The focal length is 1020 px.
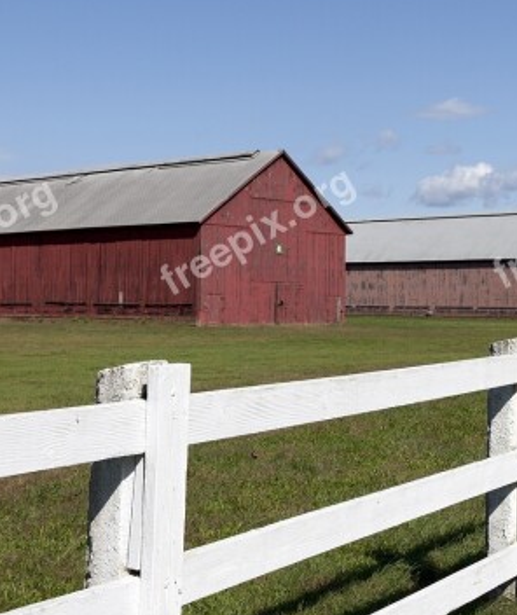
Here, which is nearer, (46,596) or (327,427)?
(46,596)

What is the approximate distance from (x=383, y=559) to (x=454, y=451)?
4.02m

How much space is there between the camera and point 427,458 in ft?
32.7

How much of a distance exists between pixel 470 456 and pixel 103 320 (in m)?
33.9

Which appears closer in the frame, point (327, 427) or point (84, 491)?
point (84, 491)

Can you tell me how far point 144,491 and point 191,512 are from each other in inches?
187

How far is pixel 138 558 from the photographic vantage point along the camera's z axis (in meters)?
3.19

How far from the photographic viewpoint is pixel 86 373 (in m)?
18.3

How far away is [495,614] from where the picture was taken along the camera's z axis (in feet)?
17.6

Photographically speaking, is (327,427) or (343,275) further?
(343,275)

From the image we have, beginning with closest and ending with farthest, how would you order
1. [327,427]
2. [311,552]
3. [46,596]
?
[311,552], [46,596], [327,427]

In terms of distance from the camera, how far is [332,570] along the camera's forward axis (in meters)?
6.26

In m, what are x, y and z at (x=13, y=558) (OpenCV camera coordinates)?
(-1.58, 1.61, 6.67)

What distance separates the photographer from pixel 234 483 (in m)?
8.79

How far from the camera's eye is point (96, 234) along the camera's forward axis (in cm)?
4396

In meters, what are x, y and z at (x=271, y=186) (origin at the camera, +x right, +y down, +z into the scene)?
(0.57, -5.22, 43.79)

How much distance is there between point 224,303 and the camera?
41460 millimetres

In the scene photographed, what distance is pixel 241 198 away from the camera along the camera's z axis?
42.6 metres

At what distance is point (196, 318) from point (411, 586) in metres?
34.5

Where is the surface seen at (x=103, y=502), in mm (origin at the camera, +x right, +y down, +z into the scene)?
(-480, 606, 3210)

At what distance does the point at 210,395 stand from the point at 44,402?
10.2 meters

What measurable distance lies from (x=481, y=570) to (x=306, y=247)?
1579 inches

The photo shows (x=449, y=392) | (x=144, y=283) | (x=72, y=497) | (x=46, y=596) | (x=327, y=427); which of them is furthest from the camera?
(x=144, y=283)
